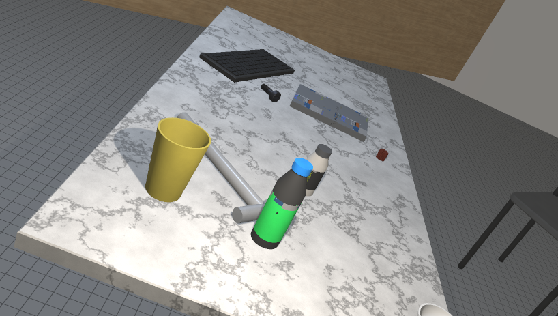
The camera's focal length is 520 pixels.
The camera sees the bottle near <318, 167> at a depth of 98.0 centimeters.
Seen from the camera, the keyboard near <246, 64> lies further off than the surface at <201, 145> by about 61.1 centimeters.
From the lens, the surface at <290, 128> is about 124.3 centimeters away.
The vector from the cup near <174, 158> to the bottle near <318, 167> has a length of 31.4 centimeters.
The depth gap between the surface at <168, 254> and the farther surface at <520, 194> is 164.2 centimeters.
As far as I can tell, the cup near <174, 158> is 76.7 centimeters from the camera.
